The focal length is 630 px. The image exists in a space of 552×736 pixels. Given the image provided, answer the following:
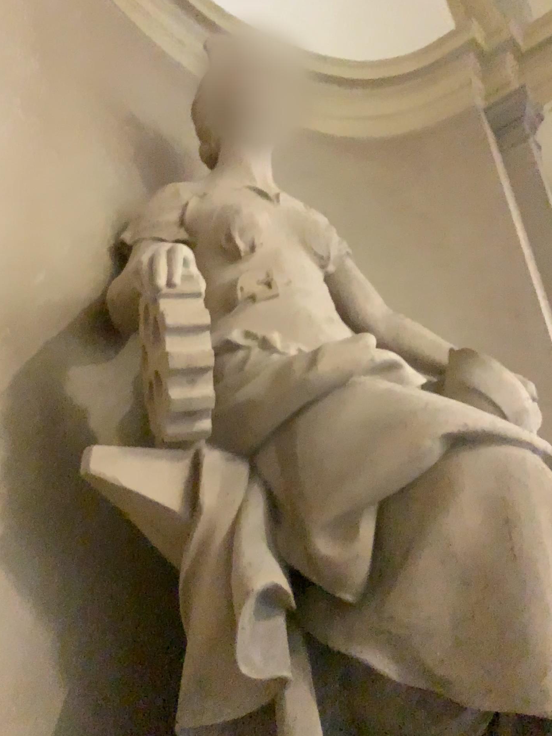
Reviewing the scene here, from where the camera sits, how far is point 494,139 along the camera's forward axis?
392 centimetres

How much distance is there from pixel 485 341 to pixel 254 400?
2164 mm

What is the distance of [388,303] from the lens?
11.9 ft

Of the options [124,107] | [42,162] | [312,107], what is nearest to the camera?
[42,162]

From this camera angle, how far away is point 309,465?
1.59 m

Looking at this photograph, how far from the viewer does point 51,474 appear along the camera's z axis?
1896mm

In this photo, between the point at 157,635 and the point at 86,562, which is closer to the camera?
the point at 86,562

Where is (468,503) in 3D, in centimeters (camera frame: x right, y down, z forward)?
(41, 29, 136)

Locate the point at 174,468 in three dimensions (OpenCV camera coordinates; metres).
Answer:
(-0.26, 0.26, 1.63)

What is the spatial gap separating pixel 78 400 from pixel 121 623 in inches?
28.6

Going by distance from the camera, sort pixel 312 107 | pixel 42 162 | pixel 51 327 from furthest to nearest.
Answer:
pixel 312 107
pixel 42 162
pixel 51 327

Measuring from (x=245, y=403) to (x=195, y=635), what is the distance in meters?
0.59

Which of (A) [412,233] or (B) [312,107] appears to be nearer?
(A) [412,233]

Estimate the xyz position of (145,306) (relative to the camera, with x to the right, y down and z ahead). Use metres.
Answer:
(-0.35, -0.17, 1.70)

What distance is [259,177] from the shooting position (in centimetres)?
260

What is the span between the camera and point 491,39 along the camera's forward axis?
412cm

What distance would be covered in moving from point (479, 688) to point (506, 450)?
48cm

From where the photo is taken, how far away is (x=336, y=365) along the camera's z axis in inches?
64.8

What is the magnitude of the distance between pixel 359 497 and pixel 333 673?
481mm

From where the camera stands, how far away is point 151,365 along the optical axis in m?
1.75

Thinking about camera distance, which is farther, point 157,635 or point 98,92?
point 98,92

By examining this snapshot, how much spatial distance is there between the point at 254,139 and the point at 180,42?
52.2 inches

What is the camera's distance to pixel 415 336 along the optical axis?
98.3 inches
